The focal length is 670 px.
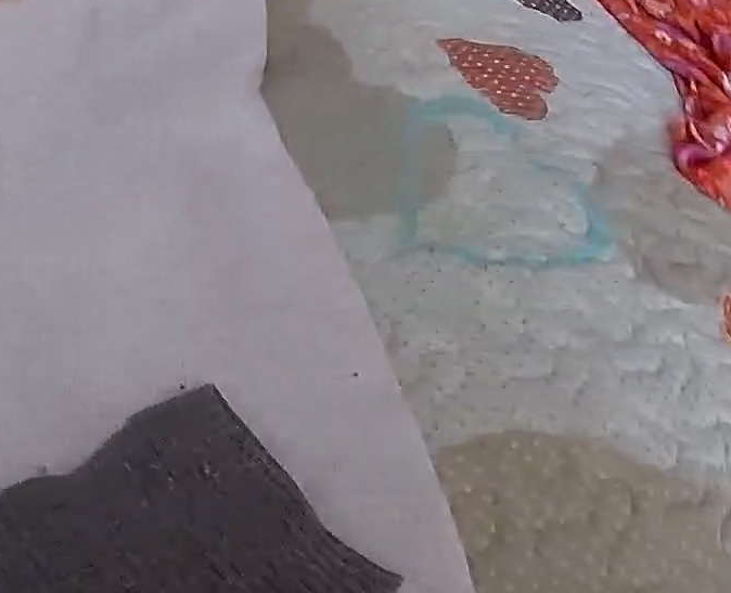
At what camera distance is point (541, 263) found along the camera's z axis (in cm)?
22.4

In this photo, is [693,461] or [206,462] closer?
[206,462]

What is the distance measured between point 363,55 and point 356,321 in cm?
14.7

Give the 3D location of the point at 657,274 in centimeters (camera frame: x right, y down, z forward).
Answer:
(11.0, -1.3, 23.3)

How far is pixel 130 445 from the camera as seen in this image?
14.0cm

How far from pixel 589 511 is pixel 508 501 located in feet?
0.08

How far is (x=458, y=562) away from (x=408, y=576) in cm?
1.4

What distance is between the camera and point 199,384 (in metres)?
0.16

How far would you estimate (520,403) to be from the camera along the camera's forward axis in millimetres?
185

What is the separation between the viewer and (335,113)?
0.25 m

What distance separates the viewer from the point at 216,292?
0.598 feet

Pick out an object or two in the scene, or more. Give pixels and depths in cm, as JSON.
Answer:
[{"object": "grey ribbed cuff", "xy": [155, 591], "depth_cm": 11.7}, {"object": "quilt", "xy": [663, 505], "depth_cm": 17.1}]

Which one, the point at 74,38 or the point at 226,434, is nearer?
the point at 226,434

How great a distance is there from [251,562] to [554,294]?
0.14 m

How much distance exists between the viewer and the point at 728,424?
0.20m

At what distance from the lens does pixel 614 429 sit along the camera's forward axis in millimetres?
185

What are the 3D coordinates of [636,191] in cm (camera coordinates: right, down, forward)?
(11.5, -4.7, 26.3)

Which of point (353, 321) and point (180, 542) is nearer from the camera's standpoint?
point (180, 542)
